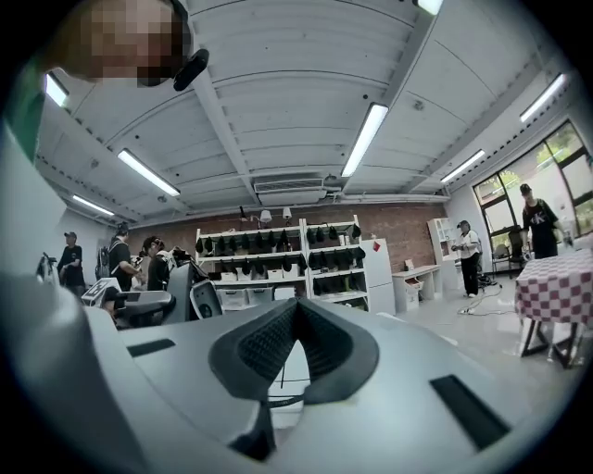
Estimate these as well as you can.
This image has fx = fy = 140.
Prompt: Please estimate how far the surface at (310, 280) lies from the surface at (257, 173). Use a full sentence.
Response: The surface at (310, 280) and the surface at (257, 173) are 213.7 centimeters apart.

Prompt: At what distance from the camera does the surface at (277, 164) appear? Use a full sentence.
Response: Relative to the camera, the surface at (277, 164) sits at a depth of 244.9 centimeters.

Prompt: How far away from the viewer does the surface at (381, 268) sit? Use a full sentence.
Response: The range from the camera to the surface at (381, 268) is 243.1 centimeters.

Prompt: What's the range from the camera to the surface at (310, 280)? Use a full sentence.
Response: Along the camera's viewing axis, the surface at (310, 280) is 234.9 centimeters out.

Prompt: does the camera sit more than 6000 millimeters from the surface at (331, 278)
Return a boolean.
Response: false

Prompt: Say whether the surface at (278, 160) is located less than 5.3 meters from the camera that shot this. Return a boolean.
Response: true

